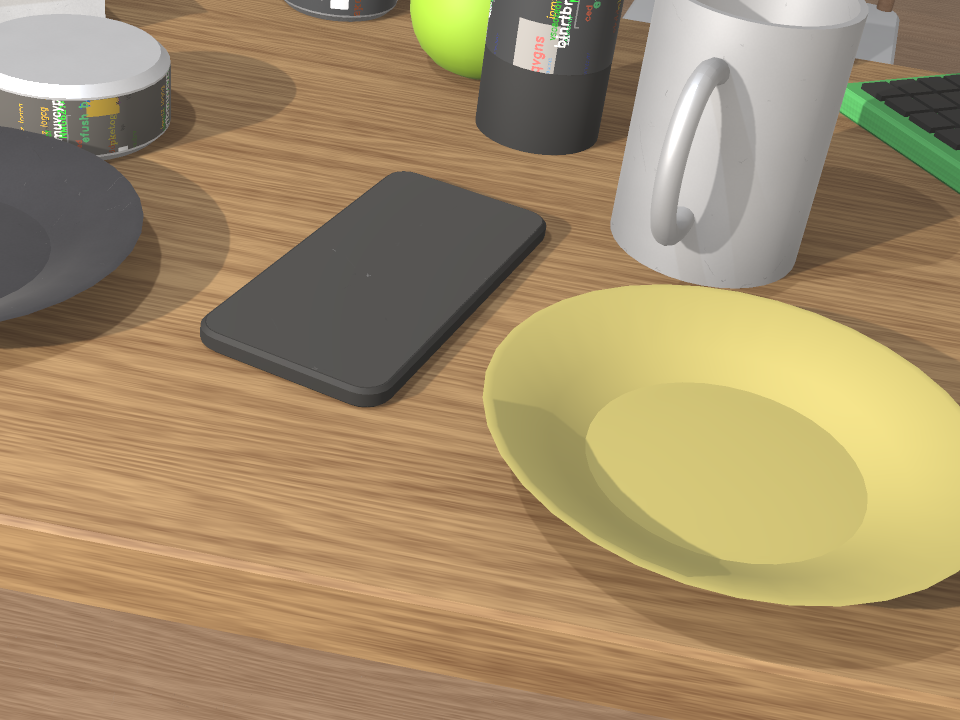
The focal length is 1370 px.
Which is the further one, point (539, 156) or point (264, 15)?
point (264, 15)

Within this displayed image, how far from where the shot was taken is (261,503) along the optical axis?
0.415m

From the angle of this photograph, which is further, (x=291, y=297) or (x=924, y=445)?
(x=291, y=297)

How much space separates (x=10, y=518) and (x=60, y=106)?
0.221 metres

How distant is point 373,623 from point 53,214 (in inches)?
8.95

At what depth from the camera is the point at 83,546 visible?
1.301 ft

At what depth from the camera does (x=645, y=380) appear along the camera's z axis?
48.6cm

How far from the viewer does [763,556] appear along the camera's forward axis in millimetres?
417

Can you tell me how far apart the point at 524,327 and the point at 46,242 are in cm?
18.6

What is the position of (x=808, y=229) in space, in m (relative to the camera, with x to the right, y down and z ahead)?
(0.146, -0.058, 0.609)

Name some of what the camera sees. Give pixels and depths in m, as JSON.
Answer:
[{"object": "phone", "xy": [375, 288], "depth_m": 0.508}, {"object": "mug", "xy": [736, 137], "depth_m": 0.519}]

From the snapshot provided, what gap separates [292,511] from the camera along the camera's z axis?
1.356ft

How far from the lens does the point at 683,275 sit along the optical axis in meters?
0.556

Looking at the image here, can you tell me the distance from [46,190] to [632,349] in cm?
23.6

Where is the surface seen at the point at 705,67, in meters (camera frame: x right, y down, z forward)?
(0.081, -0.105, 0.493)

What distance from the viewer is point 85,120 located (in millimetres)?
563

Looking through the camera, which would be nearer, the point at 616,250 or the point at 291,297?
the point at 291,297

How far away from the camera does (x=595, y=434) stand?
1.500 feet
